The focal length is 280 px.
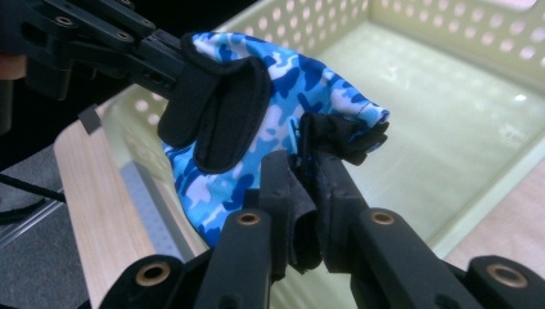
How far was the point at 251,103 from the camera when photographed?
10.2 cm

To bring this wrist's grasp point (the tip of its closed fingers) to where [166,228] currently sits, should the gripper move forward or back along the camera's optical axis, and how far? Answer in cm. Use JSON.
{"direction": "forward", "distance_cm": 2.5}

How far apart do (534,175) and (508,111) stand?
0.180 feet

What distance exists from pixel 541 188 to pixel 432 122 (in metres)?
0.080

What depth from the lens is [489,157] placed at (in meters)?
0.200

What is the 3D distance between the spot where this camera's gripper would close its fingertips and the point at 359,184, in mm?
116

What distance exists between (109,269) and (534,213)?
307 mm

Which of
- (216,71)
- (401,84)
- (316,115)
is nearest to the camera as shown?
(316,115)

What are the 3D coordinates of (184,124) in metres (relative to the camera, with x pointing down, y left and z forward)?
(-0.014, 0.042, 0.134)

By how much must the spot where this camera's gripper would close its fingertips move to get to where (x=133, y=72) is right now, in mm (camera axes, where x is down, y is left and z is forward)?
(-48, 79, 27)

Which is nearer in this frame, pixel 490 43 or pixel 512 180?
pixel 512 180

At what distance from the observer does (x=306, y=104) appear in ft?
0.306

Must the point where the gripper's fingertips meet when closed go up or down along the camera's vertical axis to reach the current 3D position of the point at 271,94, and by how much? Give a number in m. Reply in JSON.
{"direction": "up", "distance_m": 0.027}

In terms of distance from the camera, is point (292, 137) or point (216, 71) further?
point (216, 71)

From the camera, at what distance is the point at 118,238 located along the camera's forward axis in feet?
0.783

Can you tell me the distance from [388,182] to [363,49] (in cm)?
15.1

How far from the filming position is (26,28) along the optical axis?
0.369 feet

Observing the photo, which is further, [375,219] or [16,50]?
[16,50]

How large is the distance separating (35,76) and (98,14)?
0.147 ft

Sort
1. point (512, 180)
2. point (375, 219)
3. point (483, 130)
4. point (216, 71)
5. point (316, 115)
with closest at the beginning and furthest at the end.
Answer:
1. point (375, 219)
2. point (316, 115)
3. point (216, 71)
4. point (512, 180)
5. point (483, 130)

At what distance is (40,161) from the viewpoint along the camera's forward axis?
4.040 ft

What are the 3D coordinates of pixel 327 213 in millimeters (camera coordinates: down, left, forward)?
(16, -15, 75)

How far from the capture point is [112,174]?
279 mm

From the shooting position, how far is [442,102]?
233 mm

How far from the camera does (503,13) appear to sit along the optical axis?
0.212 m

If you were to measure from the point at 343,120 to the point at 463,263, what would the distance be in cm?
14.7

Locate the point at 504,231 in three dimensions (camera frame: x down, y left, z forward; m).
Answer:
(0.048, -0.147, 0.175)
